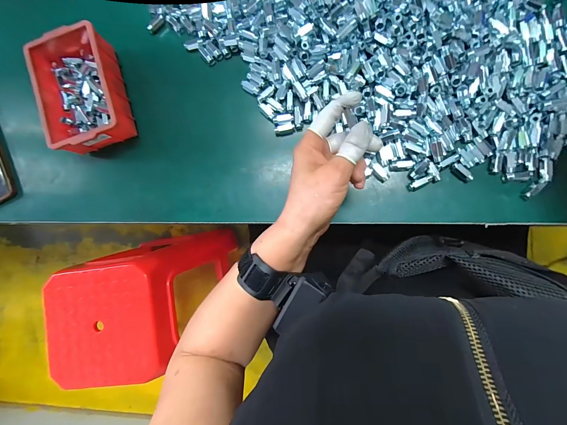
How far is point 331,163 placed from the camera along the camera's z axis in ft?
0.783

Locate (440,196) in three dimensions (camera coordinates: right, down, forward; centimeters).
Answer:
(19.5, -2.0, 34.1)

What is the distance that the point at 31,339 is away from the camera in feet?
5.385

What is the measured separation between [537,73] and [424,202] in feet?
0.632

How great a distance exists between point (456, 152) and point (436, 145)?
3.0 cm

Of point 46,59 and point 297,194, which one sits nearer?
point 297,194

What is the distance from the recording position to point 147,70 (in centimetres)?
40.9

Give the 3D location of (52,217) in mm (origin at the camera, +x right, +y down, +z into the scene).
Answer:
(-328, 7, 388)

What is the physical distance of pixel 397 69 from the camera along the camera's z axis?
0.335 metres

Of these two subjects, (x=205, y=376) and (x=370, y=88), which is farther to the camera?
(x=370, y=88)

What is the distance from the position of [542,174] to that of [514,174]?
0.093 ft

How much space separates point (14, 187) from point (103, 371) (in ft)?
1.645

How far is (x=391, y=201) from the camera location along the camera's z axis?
35.1 centimetres

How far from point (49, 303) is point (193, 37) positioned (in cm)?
75.2

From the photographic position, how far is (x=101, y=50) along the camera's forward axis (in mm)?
357

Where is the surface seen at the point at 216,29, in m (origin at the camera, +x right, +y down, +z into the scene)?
(-0.090, -0.249, 0.372)

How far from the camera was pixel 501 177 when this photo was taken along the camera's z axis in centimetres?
33.1

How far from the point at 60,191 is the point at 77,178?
0.032 m

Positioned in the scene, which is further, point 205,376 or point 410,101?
point 410,101

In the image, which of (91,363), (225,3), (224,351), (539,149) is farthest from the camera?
(91,363)

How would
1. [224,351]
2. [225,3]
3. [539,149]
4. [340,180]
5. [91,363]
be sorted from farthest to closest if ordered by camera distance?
[91,363] → [225,3] → [539,149] → [224,351] → [340,180]

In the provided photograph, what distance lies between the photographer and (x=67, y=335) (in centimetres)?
71.2

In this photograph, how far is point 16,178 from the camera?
1.404ft
